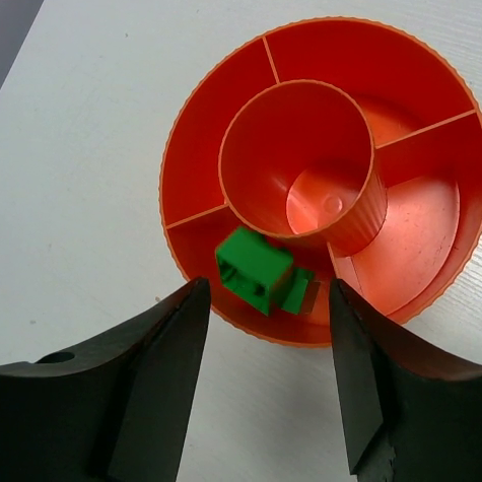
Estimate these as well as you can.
To push the raised central cup toward the small green plastic brick at (253, 267), which side of the raised central cup does my hand go on, left or right, from the camera's view?
right
If a tool must reach the raised central cup from the side facing the small green plastic brick at (253, 267), is that left or right, from the camera's view?
left
